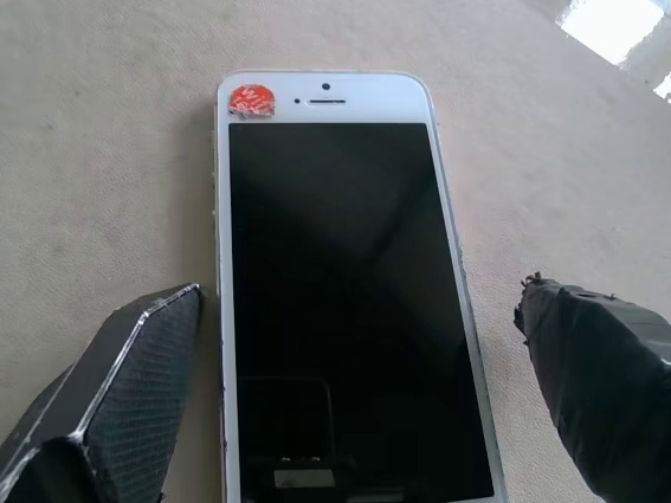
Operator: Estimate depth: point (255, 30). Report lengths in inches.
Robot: 5.5 inches
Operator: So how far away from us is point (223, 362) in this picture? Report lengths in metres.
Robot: 0.093 metres
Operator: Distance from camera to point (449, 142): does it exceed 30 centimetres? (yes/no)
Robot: No
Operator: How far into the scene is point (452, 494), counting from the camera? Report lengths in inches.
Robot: 3.6 inches
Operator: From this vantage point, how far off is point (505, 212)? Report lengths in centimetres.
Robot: 13.4 centimetres
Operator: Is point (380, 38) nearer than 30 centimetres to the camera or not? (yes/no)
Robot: Yes
